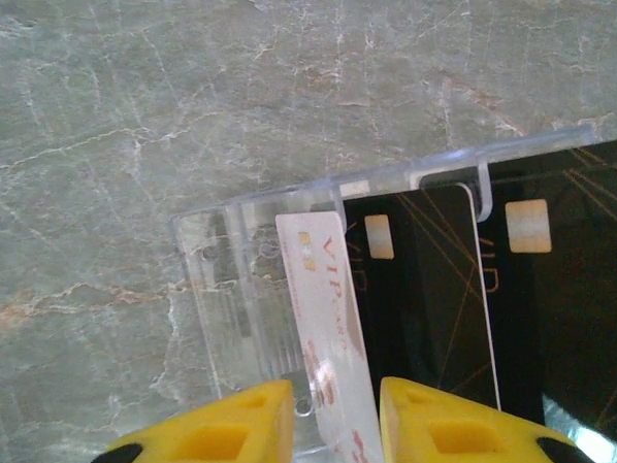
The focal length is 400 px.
[request] To center the pale credit card on the gripper's axis, what sideways and vertical motion is required?
[reply] Left: 0.6 cm, then up: 2.3 cm
[request] How far forward along the approach axis does the pale credit card sit relative to the gripper's fingertips?
[reply] 3.3 cm
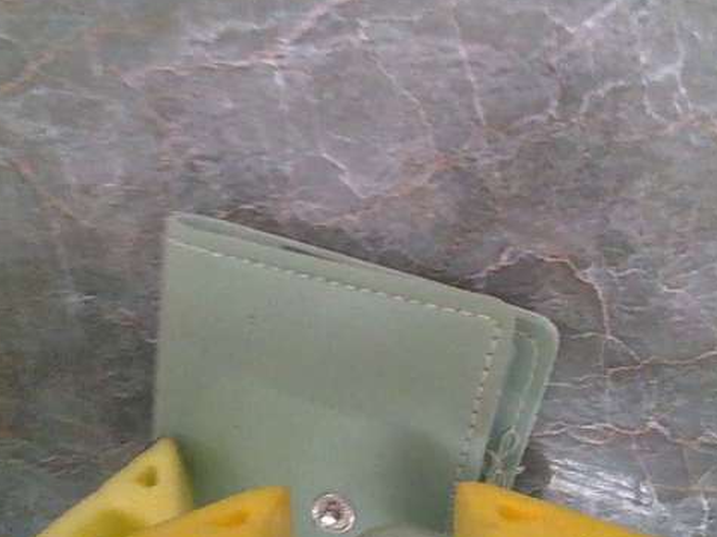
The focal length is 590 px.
[request] To center the green wallet on the gripper's axis, what sideways and vertical motion is required?
[reply] Left: 1.0 cm, then up: 0.6 cm
[request] How far forward along the approach axis does the green wallet sit relative to the gripper's fingertips?
[reply] 2.9 cm
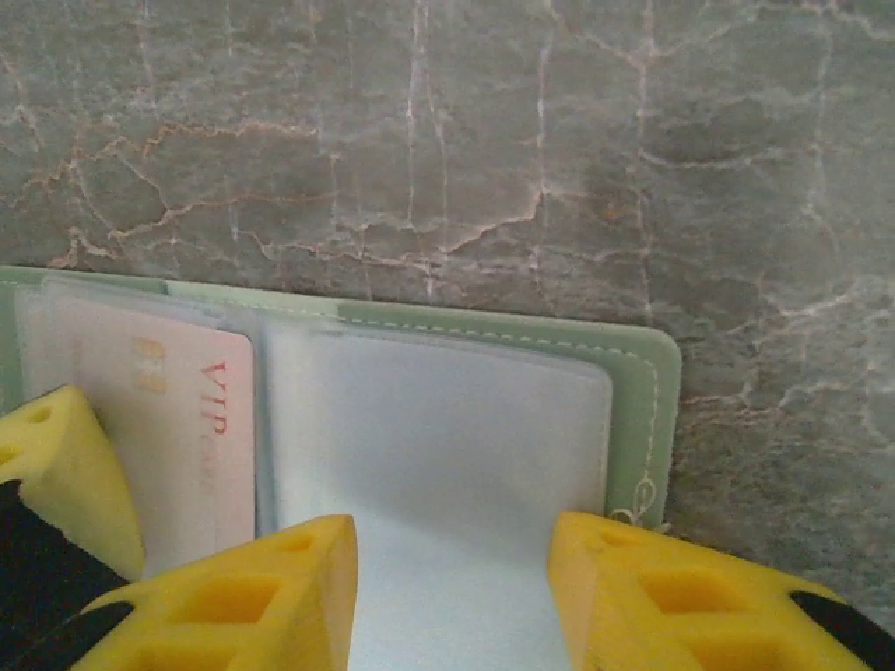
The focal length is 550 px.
[request] To center the pale credit card on the gripper's axis, what sideways and vertical motion is required?
[reply] Left: 6.3 cm, then up: 1.0 cm
[request] How far forward along the approach axis does the pale credit card sit relative to the gripper's fingertips?
[reply] 3.3 cm
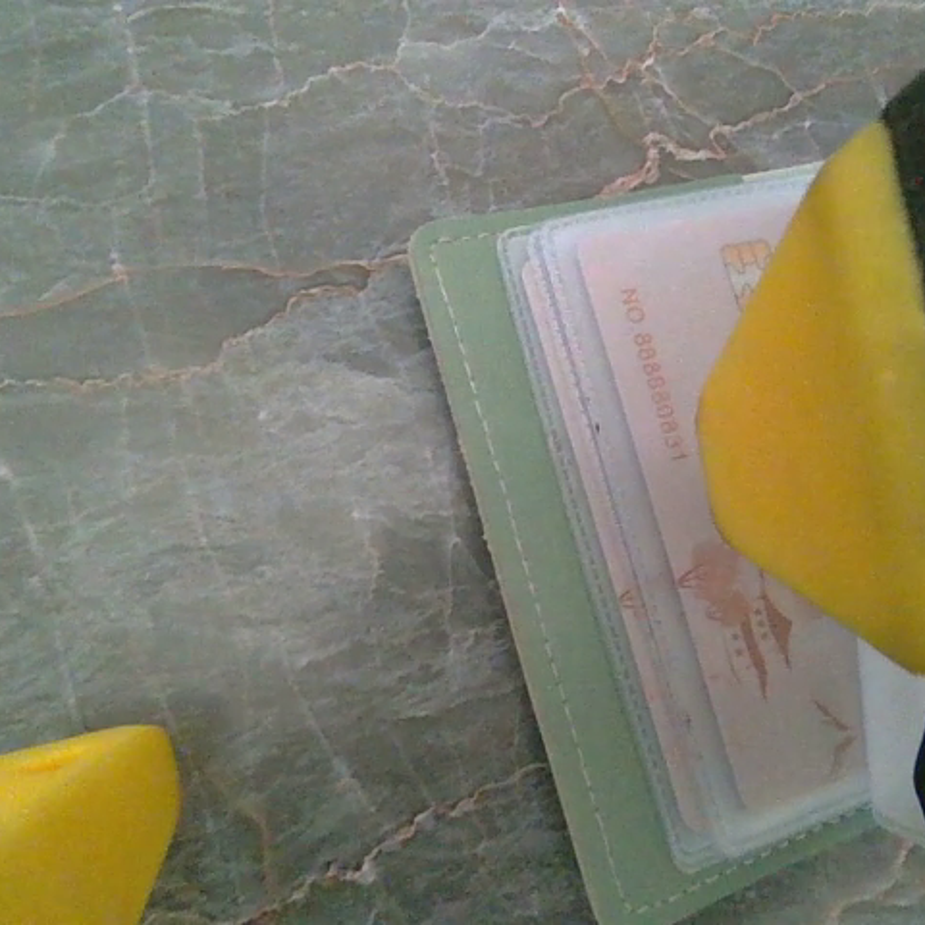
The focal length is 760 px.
[request] To center the sage-green card holder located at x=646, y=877 on the gripper's axis, what sideways and vertical motion is required?
[reply] Right: 1.4 cm, then down: 2.3 cm
